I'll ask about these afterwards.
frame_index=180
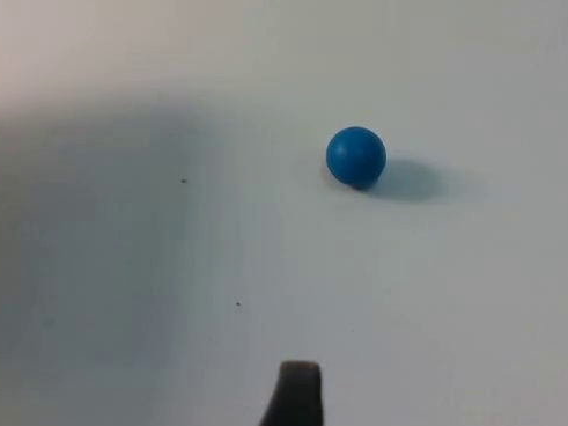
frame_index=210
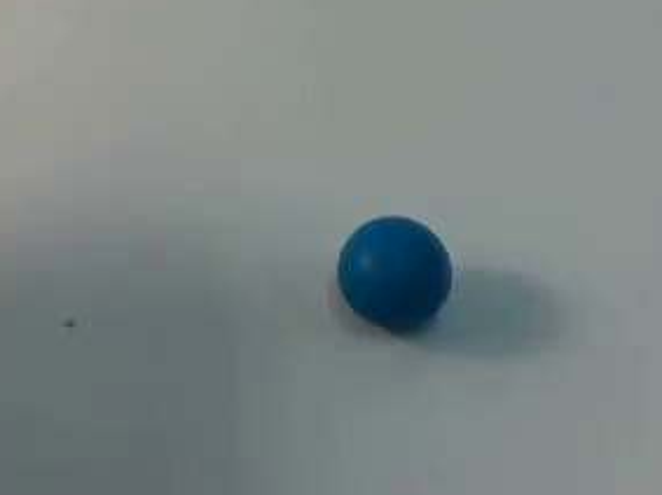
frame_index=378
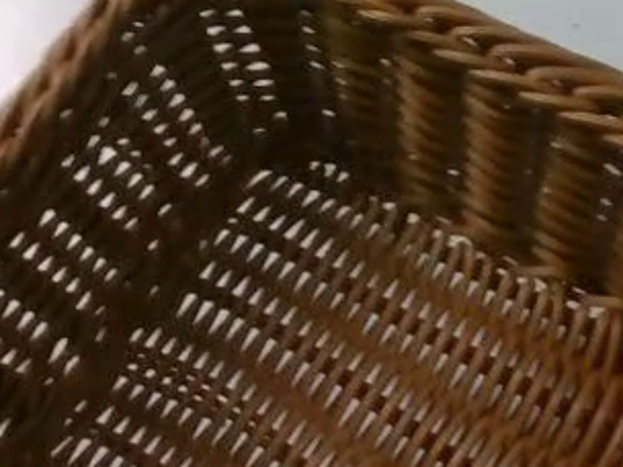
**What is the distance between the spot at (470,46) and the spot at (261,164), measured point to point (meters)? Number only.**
0.101

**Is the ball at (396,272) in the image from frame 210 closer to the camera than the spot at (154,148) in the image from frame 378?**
No

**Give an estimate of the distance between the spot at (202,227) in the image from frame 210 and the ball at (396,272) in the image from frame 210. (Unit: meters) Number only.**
0.104

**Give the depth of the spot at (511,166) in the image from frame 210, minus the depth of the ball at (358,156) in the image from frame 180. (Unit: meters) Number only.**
0.124

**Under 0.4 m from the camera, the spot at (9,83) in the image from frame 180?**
No

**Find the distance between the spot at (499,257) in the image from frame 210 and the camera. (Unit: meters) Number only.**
0.589

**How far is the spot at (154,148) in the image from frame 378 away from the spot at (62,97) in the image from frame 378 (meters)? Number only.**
0.041

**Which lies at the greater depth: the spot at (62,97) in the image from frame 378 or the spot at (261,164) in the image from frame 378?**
spot at (261,164) in the image from frame 378

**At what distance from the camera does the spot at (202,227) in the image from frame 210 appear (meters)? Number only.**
0.602

